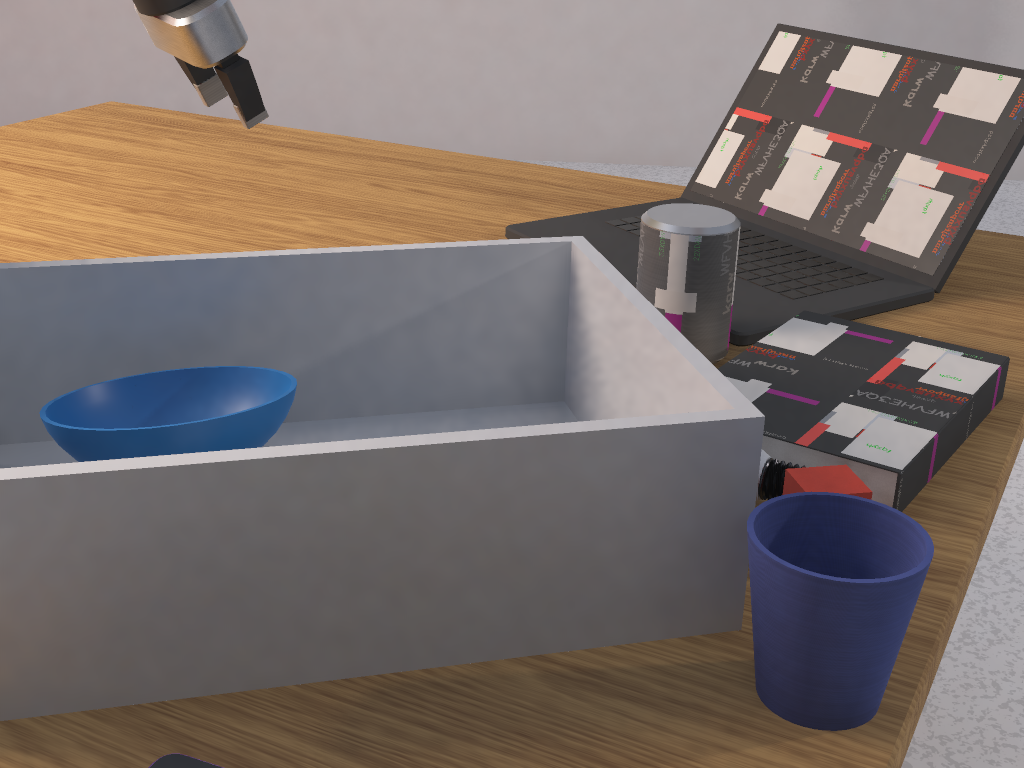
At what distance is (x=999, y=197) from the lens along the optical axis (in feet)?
13.01

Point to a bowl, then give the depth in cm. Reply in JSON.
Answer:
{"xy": [170, 407], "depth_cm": 79.9}

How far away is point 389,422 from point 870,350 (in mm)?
351

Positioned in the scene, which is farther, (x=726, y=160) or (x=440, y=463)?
(x=726, y=160)

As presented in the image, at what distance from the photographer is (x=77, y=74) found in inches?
166.12

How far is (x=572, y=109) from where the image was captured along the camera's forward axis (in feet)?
13.68

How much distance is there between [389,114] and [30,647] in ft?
12.33

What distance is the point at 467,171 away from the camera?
1.54 meters

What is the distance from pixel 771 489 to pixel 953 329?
0.41 meters

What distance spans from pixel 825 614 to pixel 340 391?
41.4 cm

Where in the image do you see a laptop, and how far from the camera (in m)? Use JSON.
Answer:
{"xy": [839, 177], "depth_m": 1.273}

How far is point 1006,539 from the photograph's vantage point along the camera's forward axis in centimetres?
204.4

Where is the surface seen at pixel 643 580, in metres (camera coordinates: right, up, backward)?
(0.065, -0.097, -0.650)

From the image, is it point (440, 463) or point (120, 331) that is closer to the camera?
point (440, 463)

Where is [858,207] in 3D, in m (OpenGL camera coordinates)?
(0.326, 0.166, -1.244)

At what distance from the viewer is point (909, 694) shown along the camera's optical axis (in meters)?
0.63

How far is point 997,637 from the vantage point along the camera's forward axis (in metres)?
1.79

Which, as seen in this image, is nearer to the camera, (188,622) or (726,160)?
(188,622)

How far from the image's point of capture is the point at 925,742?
5.194ft
